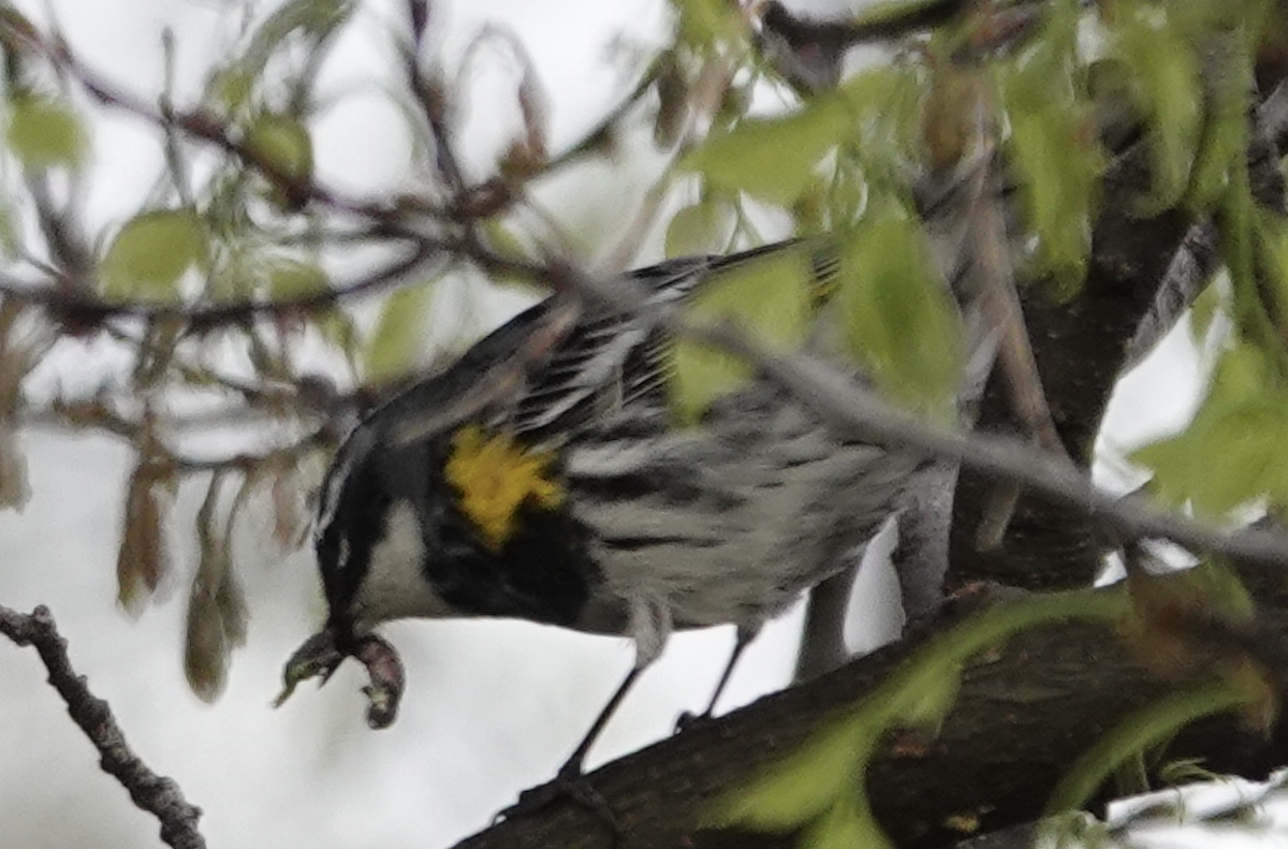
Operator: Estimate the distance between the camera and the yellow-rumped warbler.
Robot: 44.5cm
